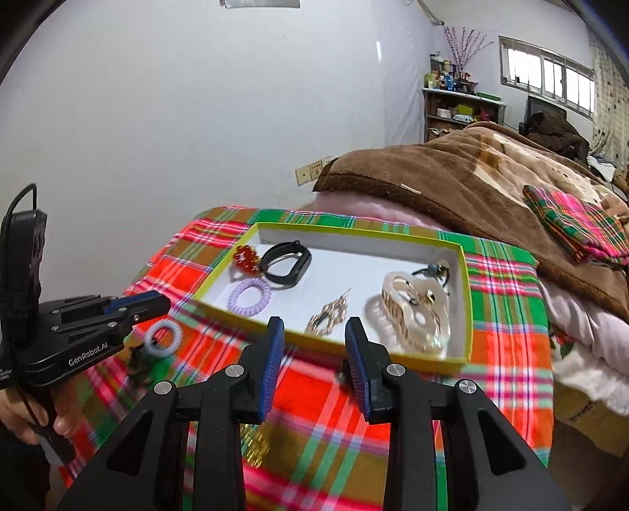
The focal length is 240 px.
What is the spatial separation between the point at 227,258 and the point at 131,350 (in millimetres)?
177

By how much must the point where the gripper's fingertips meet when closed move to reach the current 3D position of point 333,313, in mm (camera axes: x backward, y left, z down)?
(-110, -20, 13)

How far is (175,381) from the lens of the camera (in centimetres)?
19.9

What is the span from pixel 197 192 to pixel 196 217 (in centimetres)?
47.6

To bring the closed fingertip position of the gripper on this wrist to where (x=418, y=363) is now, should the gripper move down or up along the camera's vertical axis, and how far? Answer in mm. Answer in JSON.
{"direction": "down", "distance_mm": 43}

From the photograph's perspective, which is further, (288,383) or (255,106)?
(255,106)

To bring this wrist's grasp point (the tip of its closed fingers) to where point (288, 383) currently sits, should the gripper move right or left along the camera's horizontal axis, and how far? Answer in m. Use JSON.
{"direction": "left", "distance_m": 0.022}

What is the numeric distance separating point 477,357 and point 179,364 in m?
0.30

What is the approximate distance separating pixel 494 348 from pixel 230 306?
28.7 centimetres

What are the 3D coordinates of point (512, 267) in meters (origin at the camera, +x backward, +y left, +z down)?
(-0.239, -0.264, 0.005)

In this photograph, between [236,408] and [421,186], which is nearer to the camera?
[236,408]

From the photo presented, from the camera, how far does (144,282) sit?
32.1 centimetres

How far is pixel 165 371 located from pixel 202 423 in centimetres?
21.6

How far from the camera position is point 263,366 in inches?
3.16

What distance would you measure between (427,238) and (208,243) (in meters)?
0.33

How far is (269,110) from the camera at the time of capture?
0.88 metres

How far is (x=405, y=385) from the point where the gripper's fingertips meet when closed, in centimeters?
6.7

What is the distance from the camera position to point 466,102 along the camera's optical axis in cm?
143.2

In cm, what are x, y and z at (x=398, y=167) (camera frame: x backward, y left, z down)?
(-43.8, -17.1, -19.3)

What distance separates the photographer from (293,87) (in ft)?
2.91

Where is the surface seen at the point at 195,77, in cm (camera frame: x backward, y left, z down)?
(-60.1, 42.0, -67.1)

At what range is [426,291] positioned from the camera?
20.1 centimetres

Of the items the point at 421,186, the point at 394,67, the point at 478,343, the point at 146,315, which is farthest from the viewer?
the point at 394,67

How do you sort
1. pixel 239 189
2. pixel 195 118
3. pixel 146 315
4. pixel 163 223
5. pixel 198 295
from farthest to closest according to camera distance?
pixel 239 189, pixel 163 223, pixel 195 118, pixel 198 295, pixel 146 315

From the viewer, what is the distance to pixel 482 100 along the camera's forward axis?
122.4 centimetres

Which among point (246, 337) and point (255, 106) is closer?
point (246, 337)

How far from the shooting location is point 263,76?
77.1 cm
